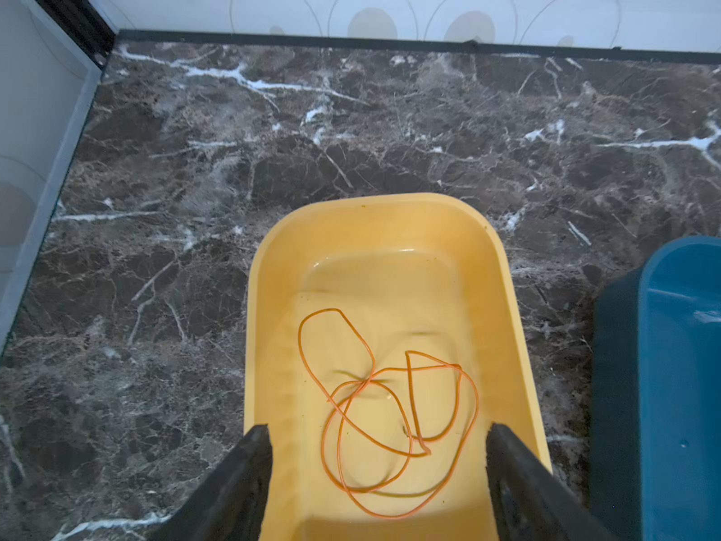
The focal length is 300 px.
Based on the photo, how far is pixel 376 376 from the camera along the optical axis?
9.07 inches

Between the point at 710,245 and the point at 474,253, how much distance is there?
0.146 meters

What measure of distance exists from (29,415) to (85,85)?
348 millimetres

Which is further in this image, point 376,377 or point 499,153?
point 499,153

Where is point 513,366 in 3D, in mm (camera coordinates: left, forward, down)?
(-92, 177, 54)

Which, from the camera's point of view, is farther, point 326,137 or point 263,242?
point 326,137

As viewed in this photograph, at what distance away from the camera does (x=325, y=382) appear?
0.760ft

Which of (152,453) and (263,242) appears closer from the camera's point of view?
(263,242)

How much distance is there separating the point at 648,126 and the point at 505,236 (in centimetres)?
18.8

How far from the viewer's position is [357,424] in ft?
0.731

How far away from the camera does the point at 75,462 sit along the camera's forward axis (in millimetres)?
234

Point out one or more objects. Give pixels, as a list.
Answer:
- orange cable (390, 411)

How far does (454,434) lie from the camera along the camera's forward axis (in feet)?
0.711

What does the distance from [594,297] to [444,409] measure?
0.501ft

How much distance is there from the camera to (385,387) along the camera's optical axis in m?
0.225

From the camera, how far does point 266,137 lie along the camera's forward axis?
0.300 m

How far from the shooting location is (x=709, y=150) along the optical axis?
0.877ft

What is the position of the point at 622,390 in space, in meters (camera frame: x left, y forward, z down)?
(-0.162, 0.176, 0.069)
